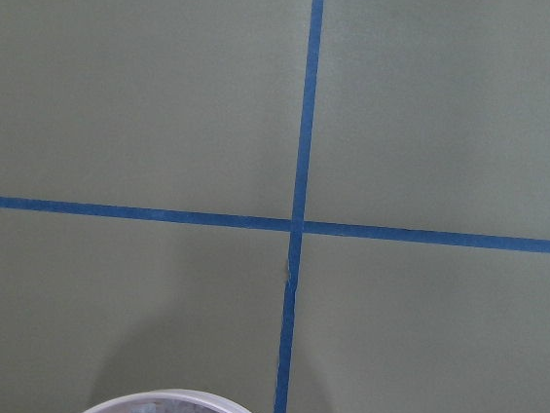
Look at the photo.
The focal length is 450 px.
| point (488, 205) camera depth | 35.8 cm |
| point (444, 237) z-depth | 36.0 cm |
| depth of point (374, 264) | 36.4 cm |
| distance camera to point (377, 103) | 37.9 cm |
